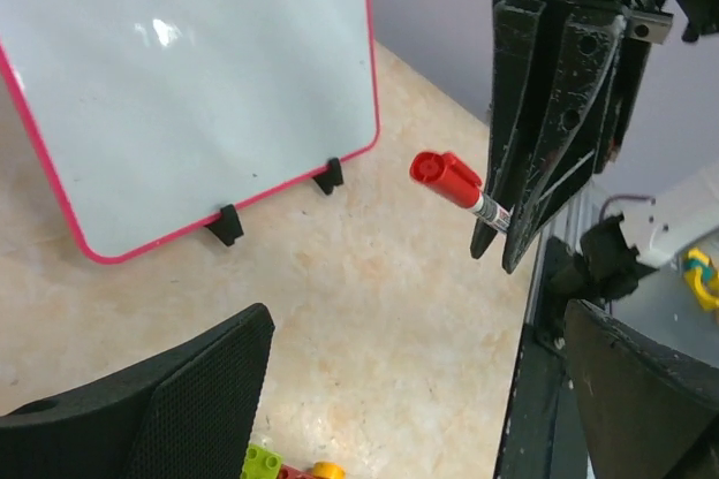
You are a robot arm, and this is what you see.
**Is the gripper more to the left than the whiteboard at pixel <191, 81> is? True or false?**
false

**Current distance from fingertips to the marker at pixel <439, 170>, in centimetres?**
4.7 centimetres

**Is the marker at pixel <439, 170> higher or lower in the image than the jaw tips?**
higher

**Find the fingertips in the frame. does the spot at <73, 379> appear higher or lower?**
lower

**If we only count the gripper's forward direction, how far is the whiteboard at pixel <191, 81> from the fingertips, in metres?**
0.281 metres

